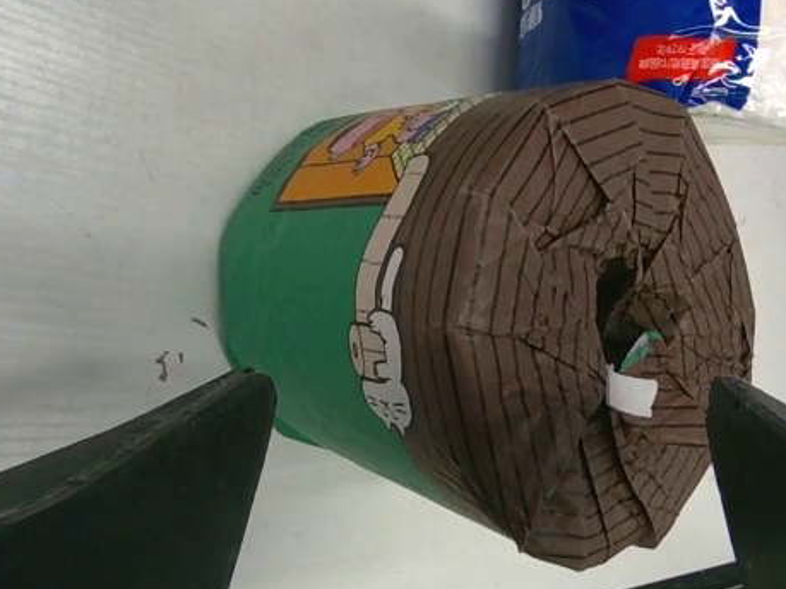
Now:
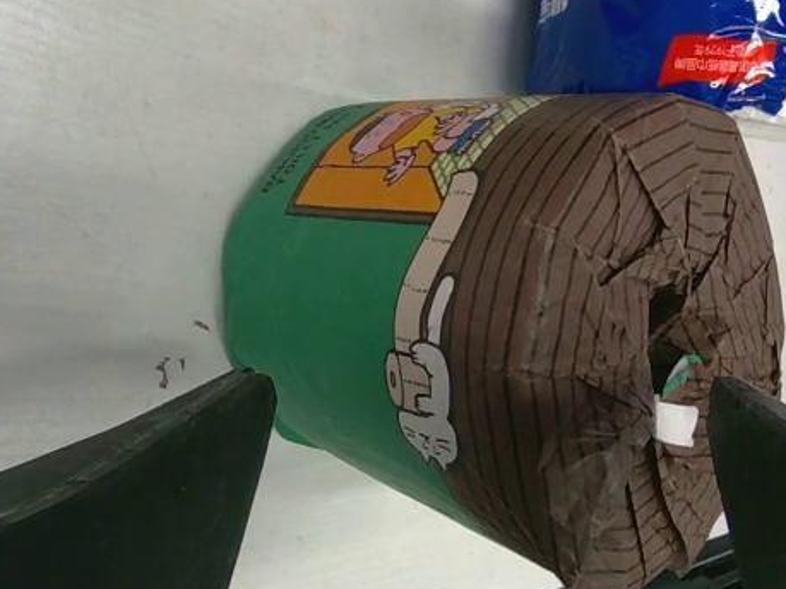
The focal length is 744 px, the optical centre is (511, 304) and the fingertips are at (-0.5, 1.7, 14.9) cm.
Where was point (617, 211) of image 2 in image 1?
[553, 181]
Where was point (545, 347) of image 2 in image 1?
[483, 305]
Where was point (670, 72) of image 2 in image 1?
[635, 72]
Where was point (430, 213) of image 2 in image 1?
[388, 194]
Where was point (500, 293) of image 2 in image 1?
[441, 256]
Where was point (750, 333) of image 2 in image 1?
[714, 313]
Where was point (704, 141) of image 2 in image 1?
[649, 123]
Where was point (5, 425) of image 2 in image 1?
[13, 435]
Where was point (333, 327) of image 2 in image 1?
[307, 310]
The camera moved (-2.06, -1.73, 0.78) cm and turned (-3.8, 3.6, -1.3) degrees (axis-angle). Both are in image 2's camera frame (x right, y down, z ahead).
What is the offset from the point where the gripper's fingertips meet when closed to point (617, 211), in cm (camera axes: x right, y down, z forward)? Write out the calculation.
Same point in image 1: (553, 181)
Lens distortion: small
Corrected for the turn = (553, 181) rotated by (3.8, -3.6, 1.3) degrees = (510, 130)
Disparity in x = 510 - 617 = -107 px
Pixels from centre = 510 - 511 = -1 px
Depth = (focal length · move right - pixels from centre · move ahead) / disparity = (744 · (-2.06) - (-1) · 0.78) / (-107) = (-1532.64 - (-0.78)) / (-107) = -1531.86 / (-107) = 14.3 cm
Right of the camera = (x - centre x) · depth / focal length = (617 - 511) · 14.3 / 744 = 2.0 cm
Down from the camera = (y - centre y) · depth / focal length = (211 - 304) · 14.3 / 744 = -1.8 cm
Offset = (right, down, depth) - fingertips = (2.0, -1.8, 14.3) - (-0.5, 1.7, 14.9) = (2.5, -3.5, -0.6) cm
Would closing now pinch that exact spot? no
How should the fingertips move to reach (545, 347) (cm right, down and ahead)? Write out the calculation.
Same point in image 1: (483, 305)
Lens distortion: small
Corrected for the turn = (483, 305) rotated by (3.8, -3.6, 1.3) degrees = (436, 254)
Disparity in x = 436 - 545 = -109 px
Pixels from centre = 436 - 511 = -75 px
Depth = (focal length · move right - pixels from centre · move ahead) / disparity = (744 · (-2.06) - (-75) · 0.78) / (-109) = (-1532.64 - (-58.5)) / (-109) = -1474.14 / (-109) = 13.5 cm
Right of the camera = (x - centre x) · depth / focal length = (545 - 511) · 13.5 / 744 = 0.6 cm
Down from the camera = (y - centre y) · depth / focal length = (347 - 304) · 13.5 / 744 = 0.8 cm
Offset = (right, down, depth) - fingertips = (0.6, 0.8, 13.5) - (-0.5, 1.7, 14.9) = (1.1, -0.9, -1.4) cm
Would closing now pinch that exact spot? maybe
